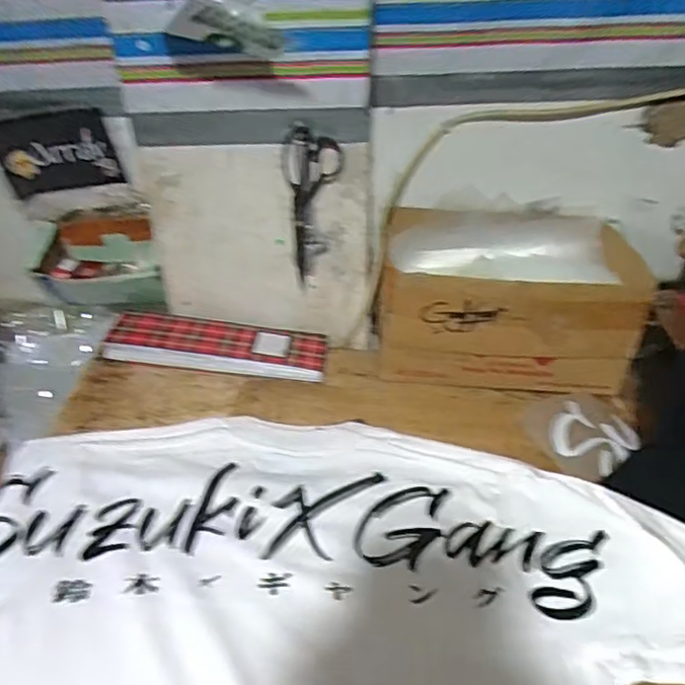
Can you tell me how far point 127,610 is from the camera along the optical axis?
61.2cm

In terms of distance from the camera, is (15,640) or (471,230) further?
(471,230)

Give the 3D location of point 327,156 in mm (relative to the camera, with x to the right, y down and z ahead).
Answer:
(-20, -248, 844)

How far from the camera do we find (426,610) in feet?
2.064

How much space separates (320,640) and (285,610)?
46 millimetres

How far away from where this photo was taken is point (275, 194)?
2.863 feet

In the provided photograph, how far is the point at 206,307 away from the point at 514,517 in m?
0.557

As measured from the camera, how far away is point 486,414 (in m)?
0.890

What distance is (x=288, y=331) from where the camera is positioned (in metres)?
1.001

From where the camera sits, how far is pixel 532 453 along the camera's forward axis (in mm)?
809

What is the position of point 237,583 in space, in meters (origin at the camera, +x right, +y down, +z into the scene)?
(-0.106, 0.243, 0.638)

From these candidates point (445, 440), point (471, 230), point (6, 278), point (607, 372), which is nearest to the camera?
point (445, 440)

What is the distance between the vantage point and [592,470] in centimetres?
80.0

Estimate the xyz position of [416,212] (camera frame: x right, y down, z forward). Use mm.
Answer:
(123, -215, 1044)

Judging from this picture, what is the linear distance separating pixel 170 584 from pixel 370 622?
203 millimetres

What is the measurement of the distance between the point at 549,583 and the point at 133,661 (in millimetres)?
416

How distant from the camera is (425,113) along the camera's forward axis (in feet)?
3.205

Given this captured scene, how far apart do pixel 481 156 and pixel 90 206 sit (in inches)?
26.42

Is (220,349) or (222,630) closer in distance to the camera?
(222,630)

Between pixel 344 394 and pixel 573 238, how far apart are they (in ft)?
1.589

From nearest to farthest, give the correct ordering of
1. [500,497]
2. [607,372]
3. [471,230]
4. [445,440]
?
1. [500,497]
2. [445,440]
3. [607,372]
4. [471,230]

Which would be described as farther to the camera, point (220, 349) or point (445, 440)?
point (220, 349)

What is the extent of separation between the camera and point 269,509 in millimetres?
707
